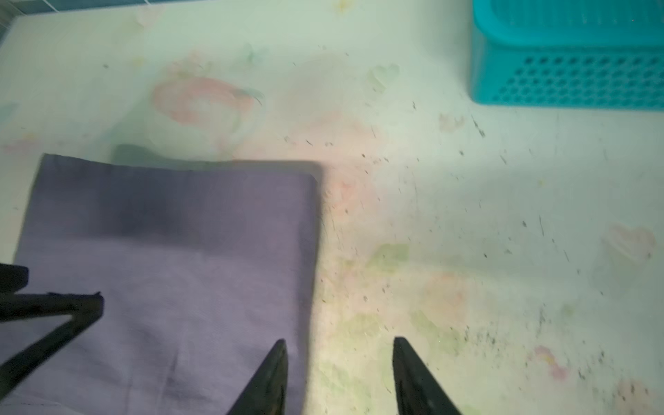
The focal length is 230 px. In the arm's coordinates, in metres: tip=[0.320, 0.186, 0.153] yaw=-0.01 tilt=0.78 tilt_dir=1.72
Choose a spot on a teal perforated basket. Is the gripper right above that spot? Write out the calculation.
Teal perforated basket: at (559, 52)
Where the gripper would land: (358, 315)
Gap right in the image ≈ 0.164 m
Gap up in the image ≈ 0.186 m
Image right, in the arm's axes = (cos(yaw), sin(yaw)) = (cos(-0.01), sin(-0.01)) = (1.000, -0.010)
Image up, in the arm's axes = (-sin(yaw), cos(yaw)) = (0.010, 1.000)
Move = gap right × image right + gap up × image up = 0.164 × (1.000, -0.010) + 0.186 × (0.010, 1.000) = (0.166, 0.184) m
Goal = tip + move = (0.320, 0.186) + (0.166, 0.184) = (0.486, 0.370) m
Distance to move = √(0.166² + 0.184²) = 0.248 m
Lined up (within 0.02 m)? 0.248 ≥ 0.02, so no
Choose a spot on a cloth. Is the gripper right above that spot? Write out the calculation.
Cloth: at (174, 263)
Where the gripper would land: (358, 315)
Gap right in the image ≈ -0.191 m
Gap up in the image ≈ 0.047 m
Image right, in the arm's axes = (cos(yaw), sin(yaw)) = (cos(-0.01), sin(-0.01)) = (1.000, -0.010)
Image up, in the arm's axes = (-sin(yaw), cos(yaw)) = (0.010, 1.000)
Move = gap right × image right + gap up × image up = -0.191 × (1.000, -0.010) + 0.047 × (0.010, 1.000) = (-0.191, 0.049) m
Goal = tip + move = (0.320, 0.186) + (-0.191, 0.049) = (0.129, 0.235) m
Distance to move = √((-0.191)² + 0.049²) = 0.197 m
Lined up (within 0.02 m)? 0.197 ≥ 0.02, so no
